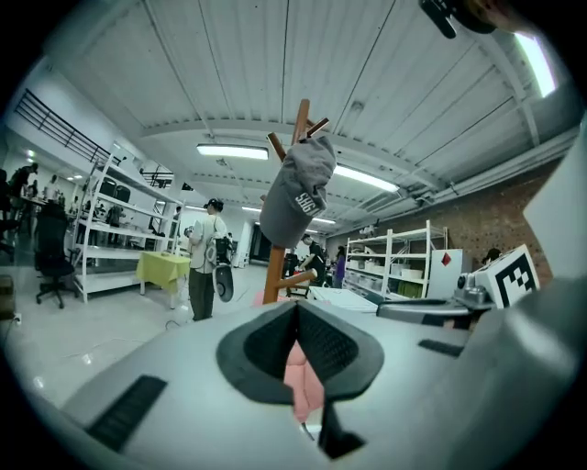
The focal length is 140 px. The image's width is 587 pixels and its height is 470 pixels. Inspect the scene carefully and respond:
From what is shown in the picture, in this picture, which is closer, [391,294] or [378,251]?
[391,294]

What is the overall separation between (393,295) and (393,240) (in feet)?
4.148

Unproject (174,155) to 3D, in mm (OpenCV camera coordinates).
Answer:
(-2708, -1830, 2277)

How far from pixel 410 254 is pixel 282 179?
9.260 feet

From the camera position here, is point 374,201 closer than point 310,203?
No

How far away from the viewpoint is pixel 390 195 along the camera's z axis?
8.345ft

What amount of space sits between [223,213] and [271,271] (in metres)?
5.470

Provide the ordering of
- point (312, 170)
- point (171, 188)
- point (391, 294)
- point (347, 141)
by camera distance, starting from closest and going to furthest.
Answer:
1. point (312, 170)
2. point (347, 141)
3. point (391, 294)
4. point (171, 188)

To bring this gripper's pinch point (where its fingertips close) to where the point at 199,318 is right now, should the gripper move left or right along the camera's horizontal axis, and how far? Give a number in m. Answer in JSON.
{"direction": "left", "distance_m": 1.214}

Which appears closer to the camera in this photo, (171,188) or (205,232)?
(205,232)

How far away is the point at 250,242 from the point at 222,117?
500.4cm

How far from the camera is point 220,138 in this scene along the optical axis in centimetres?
177.5

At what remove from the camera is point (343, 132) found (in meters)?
1.554

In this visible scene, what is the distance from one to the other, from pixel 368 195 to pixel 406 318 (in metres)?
3.692

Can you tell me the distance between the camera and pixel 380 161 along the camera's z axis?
1666 millimetres

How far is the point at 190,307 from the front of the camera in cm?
183.4

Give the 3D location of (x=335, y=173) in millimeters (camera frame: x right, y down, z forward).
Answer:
(627, -955, 1932)

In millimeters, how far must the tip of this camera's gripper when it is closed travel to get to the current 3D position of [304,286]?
2161

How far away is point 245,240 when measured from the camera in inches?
206.90

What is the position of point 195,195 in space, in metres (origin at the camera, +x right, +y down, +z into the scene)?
(-3.636, -1.485, 4.373)

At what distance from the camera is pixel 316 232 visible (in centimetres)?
490.4

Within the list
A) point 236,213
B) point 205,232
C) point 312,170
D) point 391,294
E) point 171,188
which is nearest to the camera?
point 312,170

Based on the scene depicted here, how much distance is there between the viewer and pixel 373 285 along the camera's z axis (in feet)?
9.478

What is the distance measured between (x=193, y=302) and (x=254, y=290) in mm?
2180

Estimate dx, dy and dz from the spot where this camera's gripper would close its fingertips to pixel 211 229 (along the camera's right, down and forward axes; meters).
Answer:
(-0.972, -0.134, 1.358)

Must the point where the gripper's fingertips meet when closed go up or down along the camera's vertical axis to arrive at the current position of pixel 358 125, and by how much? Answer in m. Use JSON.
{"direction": "up", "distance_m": 1.463}

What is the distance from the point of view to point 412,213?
2623 mm
